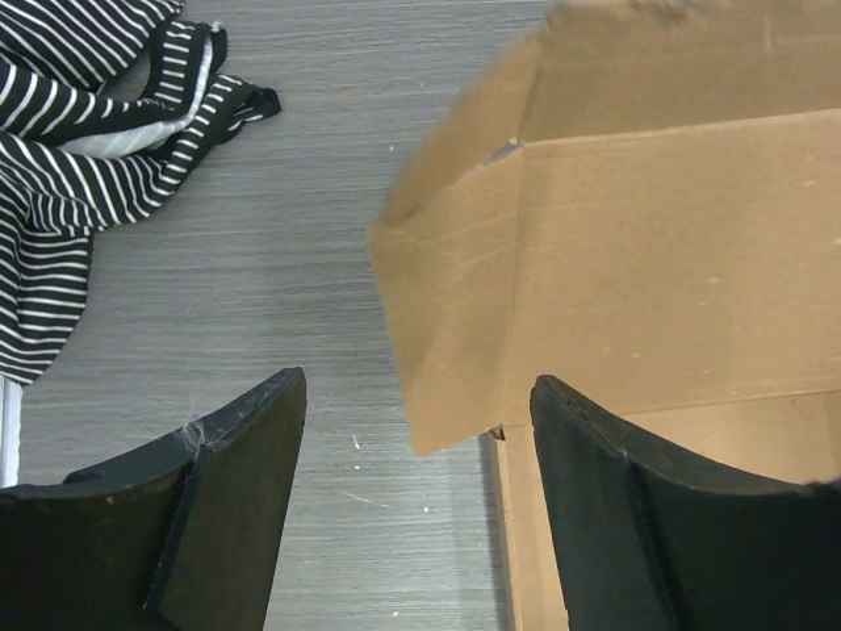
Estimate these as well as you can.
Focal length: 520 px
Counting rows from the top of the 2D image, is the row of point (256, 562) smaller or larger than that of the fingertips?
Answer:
larger
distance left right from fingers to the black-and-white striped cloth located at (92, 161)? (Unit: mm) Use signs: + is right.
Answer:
-203
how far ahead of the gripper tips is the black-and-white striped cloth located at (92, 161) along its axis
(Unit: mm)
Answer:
193
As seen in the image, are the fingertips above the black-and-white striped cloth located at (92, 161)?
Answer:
no
